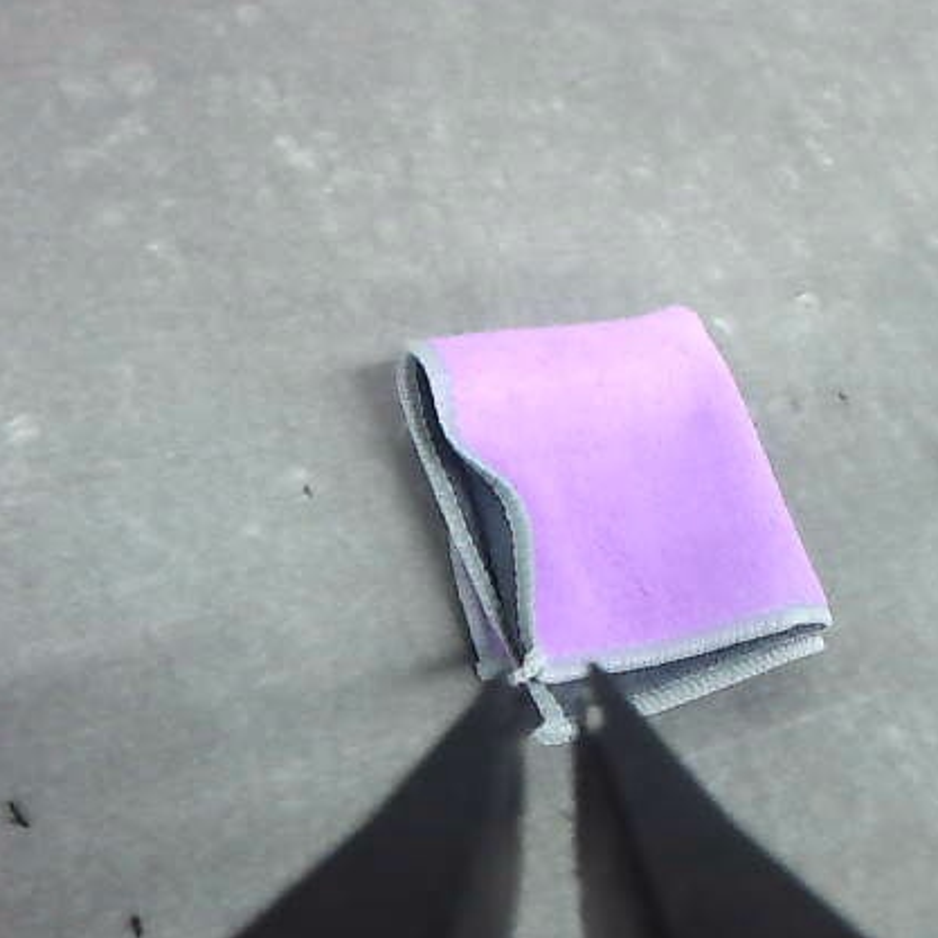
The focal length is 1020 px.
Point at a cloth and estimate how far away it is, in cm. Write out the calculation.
Position in the image: (624, 538)
Endpoints: (555, 326), (673, 704)
Apparent size = √((673 - 555)² + (704 - 326)²) = 396 px
True size ≈ 12.5 cm
Depth = focal length × true size / apparent size = 1020 × 12.5 / 396 = 32.2 cm
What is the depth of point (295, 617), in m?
0.292
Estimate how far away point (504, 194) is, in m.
0.404
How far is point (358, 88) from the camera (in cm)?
40.7
